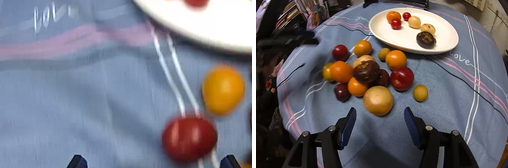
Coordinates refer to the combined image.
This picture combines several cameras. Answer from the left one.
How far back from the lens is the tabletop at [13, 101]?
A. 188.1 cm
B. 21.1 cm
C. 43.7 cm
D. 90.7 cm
B.
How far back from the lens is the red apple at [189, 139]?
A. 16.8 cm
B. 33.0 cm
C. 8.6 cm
A.
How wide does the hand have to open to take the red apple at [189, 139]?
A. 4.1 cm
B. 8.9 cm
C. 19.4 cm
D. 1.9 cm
A.
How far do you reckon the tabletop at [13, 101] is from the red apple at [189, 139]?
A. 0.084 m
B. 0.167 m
B.
